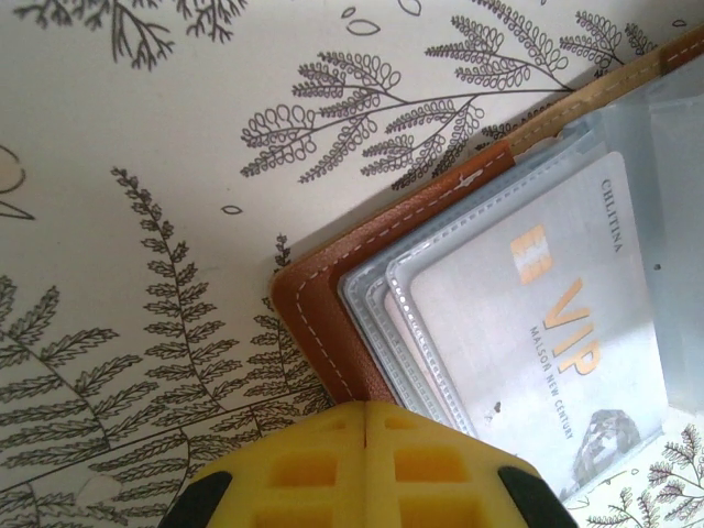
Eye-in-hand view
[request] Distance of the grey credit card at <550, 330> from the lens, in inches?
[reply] It's 3.8 in away.
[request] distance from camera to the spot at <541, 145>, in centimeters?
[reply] Around 9.3 cm.
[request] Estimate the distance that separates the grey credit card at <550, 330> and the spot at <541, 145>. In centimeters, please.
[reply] Just about 4.1 cm.
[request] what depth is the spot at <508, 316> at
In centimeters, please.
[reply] It's about 9.1 cm away.
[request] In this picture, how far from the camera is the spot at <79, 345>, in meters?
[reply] Its depth is about 0.071 m.
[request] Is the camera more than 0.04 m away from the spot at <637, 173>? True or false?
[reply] true
